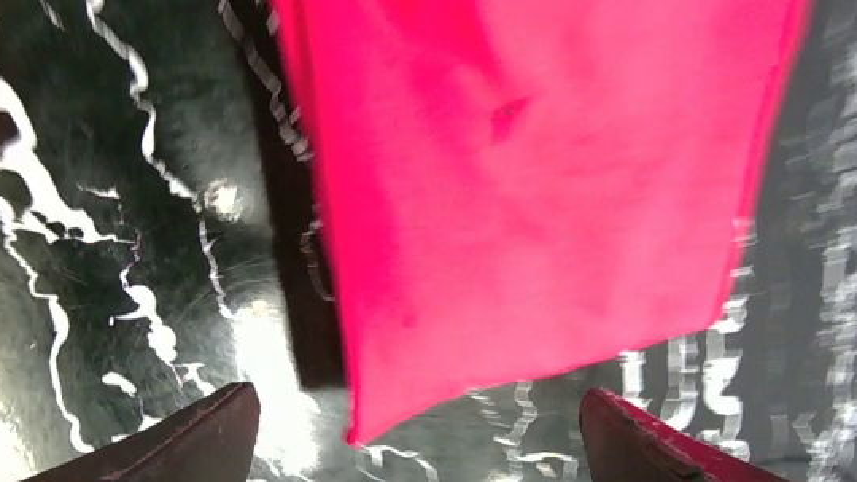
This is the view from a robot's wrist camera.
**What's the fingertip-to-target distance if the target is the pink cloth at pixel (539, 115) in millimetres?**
135 mm

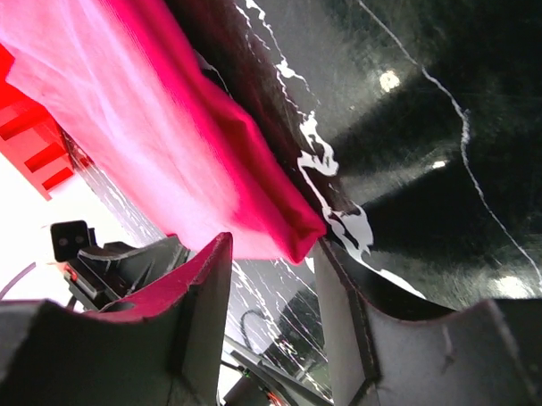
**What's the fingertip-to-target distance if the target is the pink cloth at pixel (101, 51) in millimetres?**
100 mm

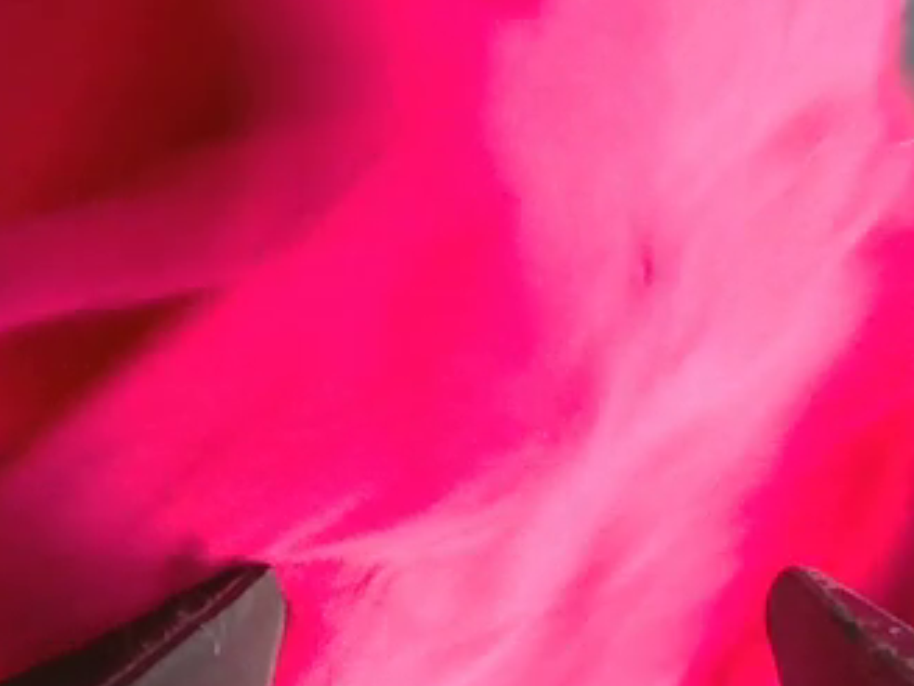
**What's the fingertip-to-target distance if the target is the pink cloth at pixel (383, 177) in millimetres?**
60 mm

